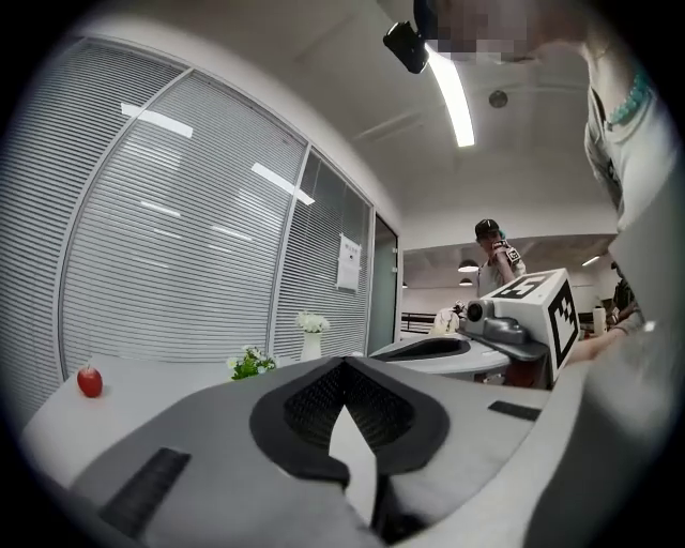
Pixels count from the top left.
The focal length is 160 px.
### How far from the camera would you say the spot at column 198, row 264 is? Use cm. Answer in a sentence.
The spot at column 198, row 264 has a depth from the camera of 62.2cm.

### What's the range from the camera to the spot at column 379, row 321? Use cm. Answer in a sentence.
Relative to the camera, the spot at column 379, row 321 sits at a depth of 218.4cm.

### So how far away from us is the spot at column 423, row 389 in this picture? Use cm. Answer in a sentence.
The spot at column 423, row 389 appears at a camera distance of 5.8cm.

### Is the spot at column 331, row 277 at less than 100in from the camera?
Yes.

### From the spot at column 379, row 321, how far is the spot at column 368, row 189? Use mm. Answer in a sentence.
The real-world distance between the spot at column 379, row 321 and the spot at column 368, row 189 is approximately 1822mm.

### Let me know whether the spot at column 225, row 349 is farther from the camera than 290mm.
Yes.

